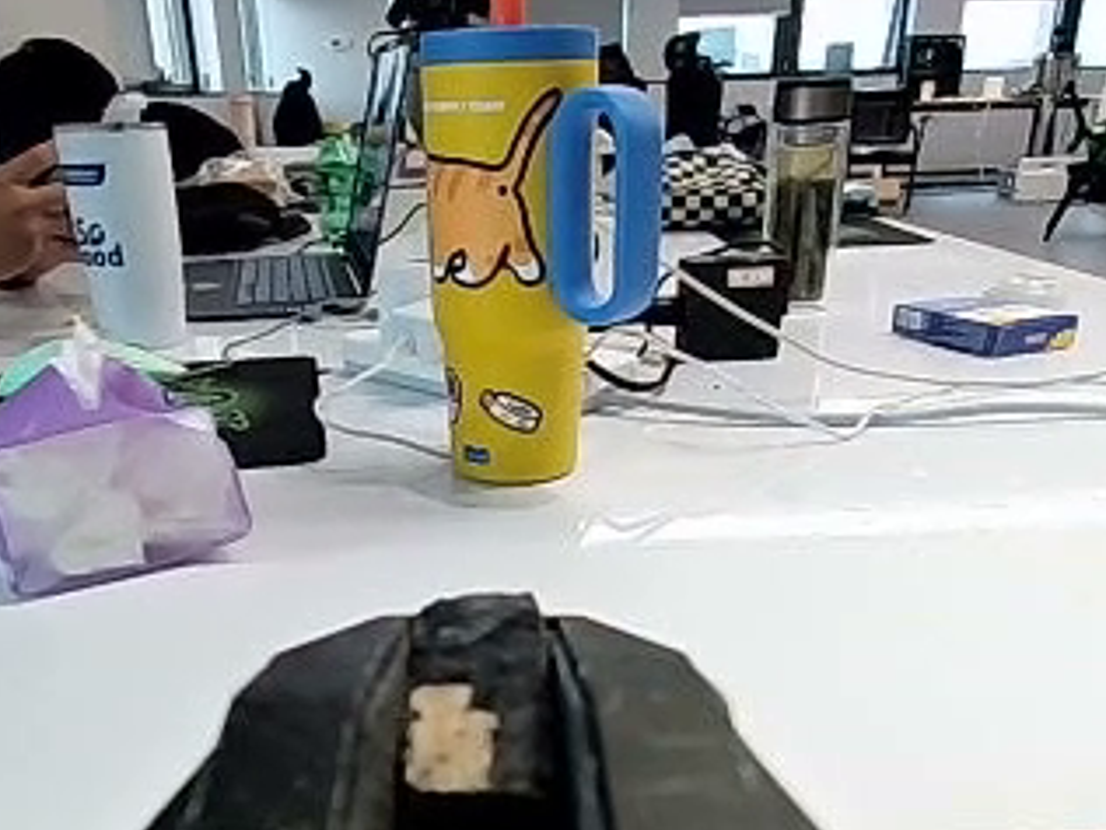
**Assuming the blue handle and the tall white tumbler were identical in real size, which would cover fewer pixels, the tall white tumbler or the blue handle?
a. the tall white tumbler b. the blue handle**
a

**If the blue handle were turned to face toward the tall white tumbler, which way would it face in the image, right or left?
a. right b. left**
b

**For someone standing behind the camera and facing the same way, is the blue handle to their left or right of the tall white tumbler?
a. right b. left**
a

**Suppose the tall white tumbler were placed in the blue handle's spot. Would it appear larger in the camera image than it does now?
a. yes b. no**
a

